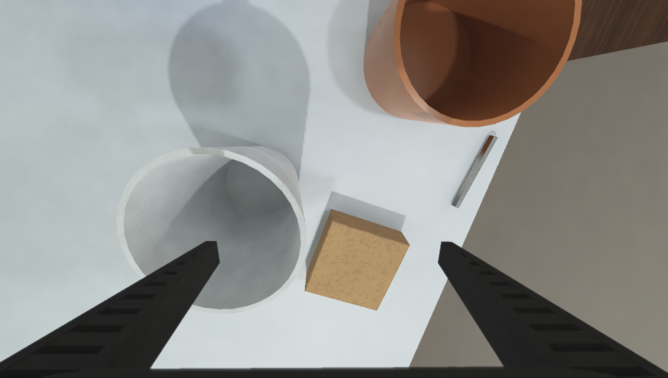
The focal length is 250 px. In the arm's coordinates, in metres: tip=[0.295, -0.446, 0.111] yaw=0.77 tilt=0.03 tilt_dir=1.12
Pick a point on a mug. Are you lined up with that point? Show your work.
Mug: at (467, 57)
Spot straight below the gripper: (325, 173)
Gap right in the picture ≈ 0.107 m
Gap up in the picture ≈ 0.090 m
Picture right, in the arm's axes = (cos(yaw), sin(yaw)) = (cos(0.77), sin(0.77)) = (0.718, 0.696)
Picture up, in the arm's axes = (-sin(yaw), cos(yaw)) = (-0.696, 0.718)
Move = gap right * picture right + gap up * picture up = 0.107 * (0.718, 0.696) + 0.090 * (-0.696, 0.718) = (0.014, 0.139) m
Target = tip + move = (0.295, -0.446) + (0.014, 0.139) = (0.309, -0.307) m
Distance to move = sqrt(0.014^2 + 0.139^2) = 0.140 m
Lined up (within 0.02 m)? 0.140 >= 0.02, so no
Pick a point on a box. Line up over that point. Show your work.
Box: at (355, 261)
Spot straight below the gripper: (325, 173)
Gap right in the picture ≈ 0.025 m
Gap up in the picture ≈ -0.070 m
Picture right, in the arm's axes = (cos(yaw), sin(yaw)) = (cos(0.77), sin(0.77)) = (0.718, 0.696)
Picture up, in the arm's axes = (-sin(yaw), cos(yaw)) = (-0.696, 0.718)
Move = gap right * picture right + gap up * picture up = 0.025 * (0.718, 0.696) + (-0.070) * (-0.696, 0.718) = (0.067, -0.033) m
Target = tip + move = (0.295, -0.446) + (0.067, -0.033) = (0.362, -0.479) m
Distance to move = sqrt(0.067^2 + (-0.033)^2) = 0.075 m
Lined up before the move (within 0.02 m)? 0.075 >= 0.02, so no
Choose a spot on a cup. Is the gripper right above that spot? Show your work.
Cup: at (223, 213)
Spot straight below the gripper: (325, 173)
Gap right in the picture ≈ -0.081 m
Gap up in the picture ≈ -0.026 m
Picture right, in the arm's axes = (cos(yaw), sin(yaw)) = (cos(0.77), sin(0.77)) = (0.718, 0.696)
Picture up, in the arm's axes = (-sin(yaw), cos(yaw)) = (-0.696, 0.718)
Move = gap right * picture right + gap up * picture up = -0.081 * (0.718, 0.696) + (-0.026) * (-0.696, 0.718) = (-0.040, -0.075) m
Target = tip + move = (0.295, -0.446) + (-0.040, -0.075) = (0.255, -0.521) m
Distance to move = sqrt((-0.040)^2 + (-0.075)^2) = 0.085 m
Lined up (within 0.02 m)? 0.085 >= 0.02, so no
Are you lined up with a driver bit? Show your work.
Driver bit: at (474, 170)
Spot straight below the gripper: (325, 173)
Gap right in the picture ≈ 0.127 m
Gap up in the picture ≈ 0.003 m
Picture right, in the arm's axes = (cos(yaw), sin(yaw)) = (cos(0.77), sin(0.77)) = (0.718, 0.696)
Picture up, in the arm's axes = (-sin(yaw), cos(yaw)) = (-0.696, 0.718)
Move = gap right * picture right + gap up * picture up = 0.127 * (0.718, 0.696) + 0.003 * (-0.696, 0.718) = (0.089, 0.091) m
Target = tip + move = (0.295, -0.446) + (0.089, 0.091) = (0.384, -0.355) m
Distance to move = sqrt(0.089^2 + 0.091^2) = 0.127 m
Lined up (within 0.02 m)? 0.127 >= 0.02, so no
